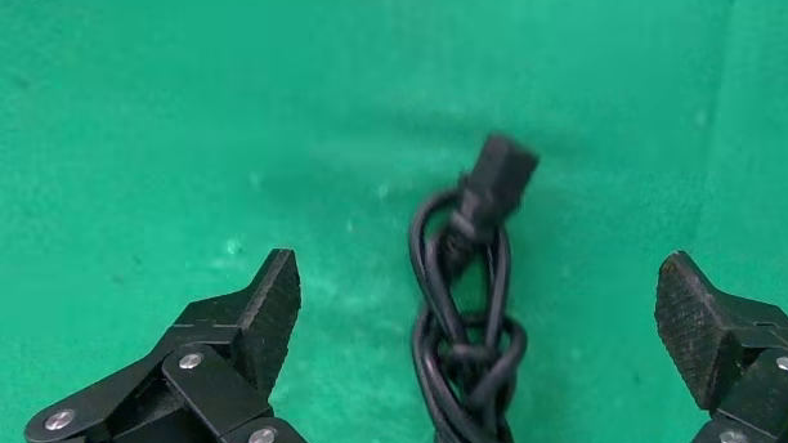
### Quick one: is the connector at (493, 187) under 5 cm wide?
yes

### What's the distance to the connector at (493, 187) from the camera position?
213 mm from the camera.

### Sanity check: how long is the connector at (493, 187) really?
Approximately 41 mm.

